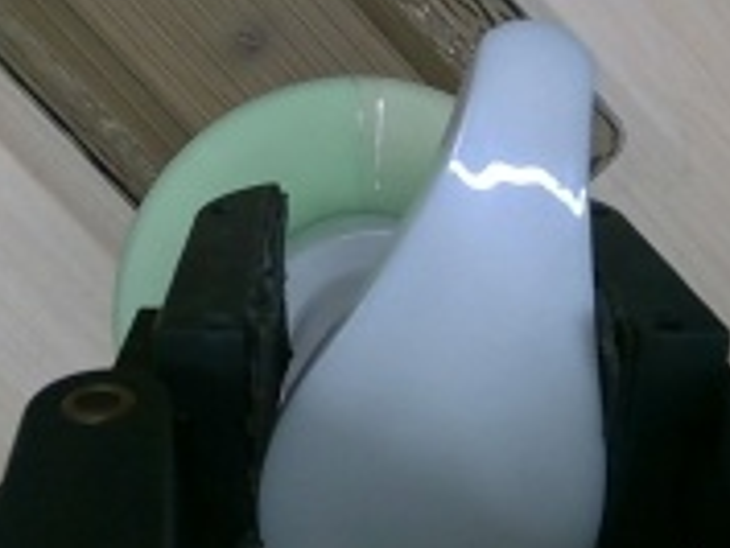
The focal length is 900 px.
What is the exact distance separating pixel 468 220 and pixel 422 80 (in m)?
0.324

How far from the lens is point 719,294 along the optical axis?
42.6cm

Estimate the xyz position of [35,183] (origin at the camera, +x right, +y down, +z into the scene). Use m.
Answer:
(-0.146, -0.040, 0.388)

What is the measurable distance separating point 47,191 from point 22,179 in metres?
0.012

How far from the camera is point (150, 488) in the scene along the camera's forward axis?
65 mm

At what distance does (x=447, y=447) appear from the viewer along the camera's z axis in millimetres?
83

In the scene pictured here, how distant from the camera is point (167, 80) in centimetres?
38.7

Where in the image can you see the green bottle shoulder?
(319, 146)

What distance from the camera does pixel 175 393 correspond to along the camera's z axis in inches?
3.18

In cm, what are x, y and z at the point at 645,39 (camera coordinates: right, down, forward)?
(12.8, -10.8, 40.8)

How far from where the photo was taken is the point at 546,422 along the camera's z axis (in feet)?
0.274

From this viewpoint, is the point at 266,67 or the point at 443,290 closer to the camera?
the point at 443,290

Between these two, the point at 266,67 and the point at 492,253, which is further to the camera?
the point at 266,67

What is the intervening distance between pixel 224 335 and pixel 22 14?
0.349m

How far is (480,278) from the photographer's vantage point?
0.278ft

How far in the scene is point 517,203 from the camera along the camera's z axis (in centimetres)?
8.7
